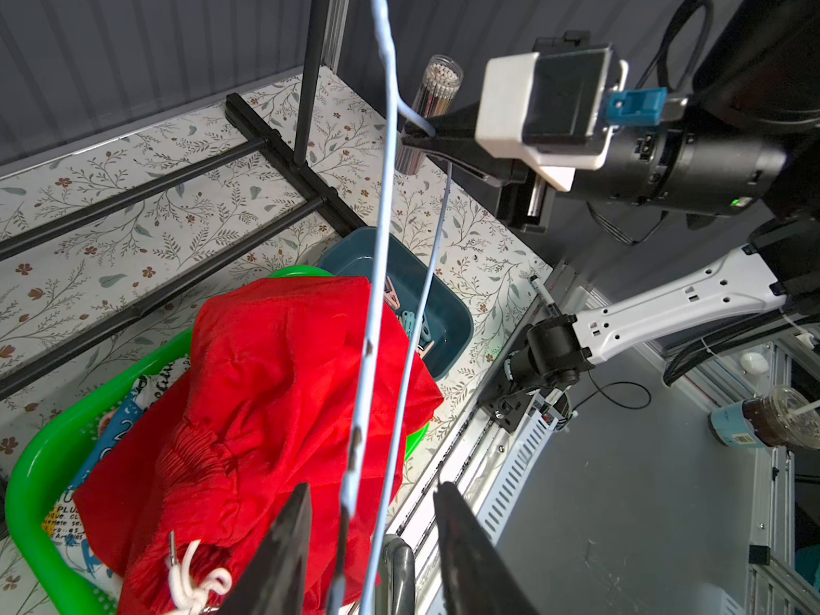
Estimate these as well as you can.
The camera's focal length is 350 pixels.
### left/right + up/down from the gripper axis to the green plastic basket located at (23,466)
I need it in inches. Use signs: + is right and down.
[-11.8, 6.4]

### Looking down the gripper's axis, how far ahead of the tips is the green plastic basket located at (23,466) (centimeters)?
14.5

